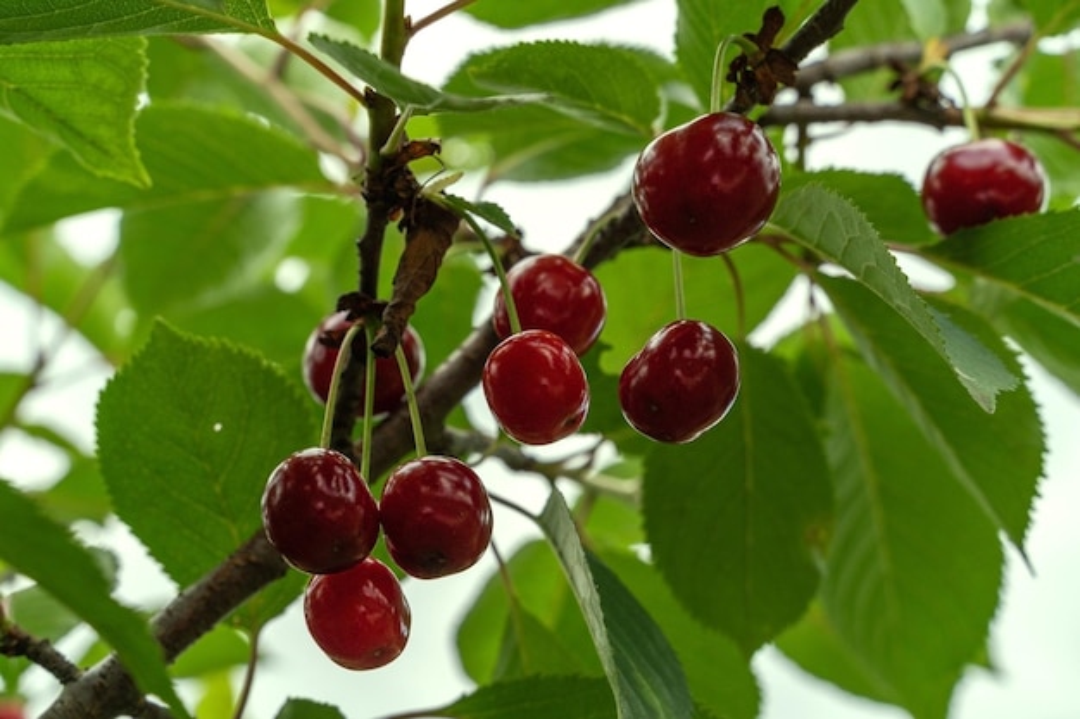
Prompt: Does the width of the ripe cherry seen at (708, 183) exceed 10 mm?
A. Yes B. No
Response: A. Yes

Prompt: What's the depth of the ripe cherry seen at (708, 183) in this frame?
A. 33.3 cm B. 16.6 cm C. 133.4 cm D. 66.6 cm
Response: A. 33.3 cm

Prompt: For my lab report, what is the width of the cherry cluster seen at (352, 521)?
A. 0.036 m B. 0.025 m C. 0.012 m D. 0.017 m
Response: A. 0.036 m

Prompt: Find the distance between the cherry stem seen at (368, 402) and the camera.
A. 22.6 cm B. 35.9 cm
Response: B. 35.9 cm

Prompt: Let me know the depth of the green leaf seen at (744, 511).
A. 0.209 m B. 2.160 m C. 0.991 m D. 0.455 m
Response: D. 0.455 m

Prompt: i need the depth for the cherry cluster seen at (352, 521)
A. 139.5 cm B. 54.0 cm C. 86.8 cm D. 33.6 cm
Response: D. 33.6 cm

